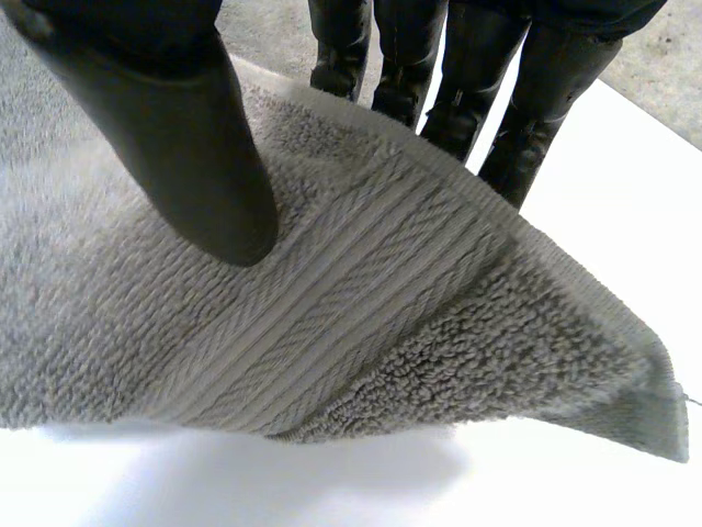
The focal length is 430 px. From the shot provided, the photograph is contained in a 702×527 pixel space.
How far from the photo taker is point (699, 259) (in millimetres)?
432

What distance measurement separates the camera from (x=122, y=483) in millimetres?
248

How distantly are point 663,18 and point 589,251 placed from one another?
0.372m

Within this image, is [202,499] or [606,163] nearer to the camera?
[202,499]

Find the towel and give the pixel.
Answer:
(384,318)

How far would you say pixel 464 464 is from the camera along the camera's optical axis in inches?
11.08

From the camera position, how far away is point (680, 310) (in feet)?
1.283

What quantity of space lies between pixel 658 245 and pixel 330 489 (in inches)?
15.58

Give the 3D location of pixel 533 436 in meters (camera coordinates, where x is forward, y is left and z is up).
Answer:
(0.293, -0.127, -0.121)

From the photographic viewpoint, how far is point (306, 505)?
258 mm

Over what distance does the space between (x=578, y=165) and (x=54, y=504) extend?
1.733 feet

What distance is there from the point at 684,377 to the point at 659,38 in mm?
446

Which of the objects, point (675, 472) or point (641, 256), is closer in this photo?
point (675, 472)

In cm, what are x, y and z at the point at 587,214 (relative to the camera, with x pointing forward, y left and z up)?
(42.8, -23.9, 4.5)

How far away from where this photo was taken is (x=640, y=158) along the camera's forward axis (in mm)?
508

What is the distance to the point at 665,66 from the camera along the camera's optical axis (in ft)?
1.842

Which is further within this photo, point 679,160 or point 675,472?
point 679,160

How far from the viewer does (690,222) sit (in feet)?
1.523
